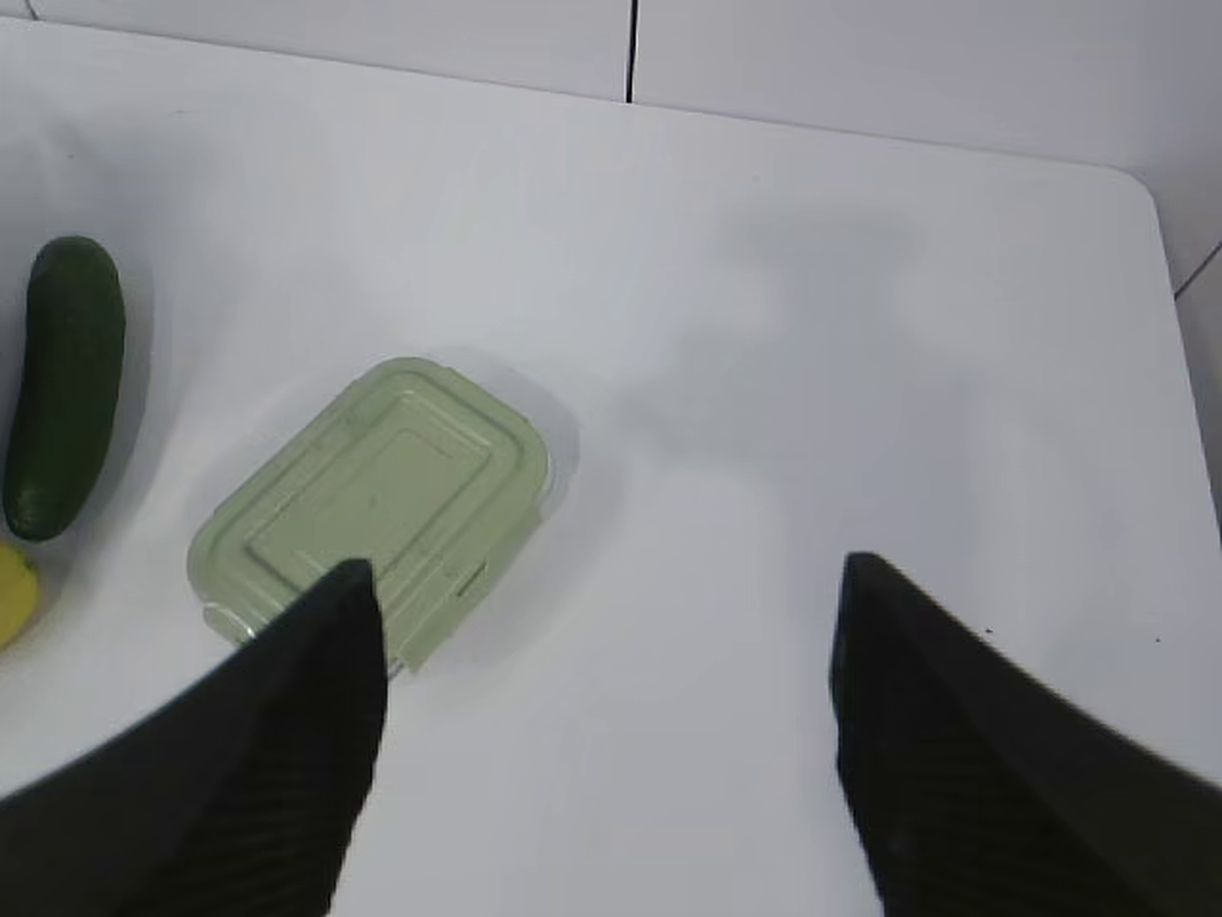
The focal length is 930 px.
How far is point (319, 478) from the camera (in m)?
0.389
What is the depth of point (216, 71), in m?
0.603
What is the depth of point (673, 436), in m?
0.470
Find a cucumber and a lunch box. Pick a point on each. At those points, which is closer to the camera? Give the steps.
Cucumber: at (60, 383), depth ≈ 43.6 cm
Lunch box: at (375, 505), depth ≈ 38.3 cm
Depths: 38.3 < 43.6
Closer to the camera: lunch box
